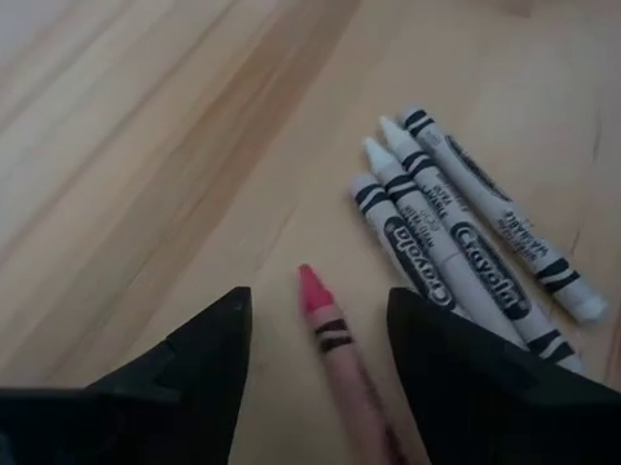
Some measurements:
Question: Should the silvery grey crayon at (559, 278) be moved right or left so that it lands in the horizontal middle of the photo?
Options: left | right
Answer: left

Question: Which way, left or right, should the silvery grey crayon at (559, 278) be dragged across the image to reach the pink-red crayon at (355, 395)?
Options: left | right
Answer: left

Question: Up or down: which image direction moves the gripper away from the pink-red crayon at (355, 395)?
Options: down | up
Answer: up

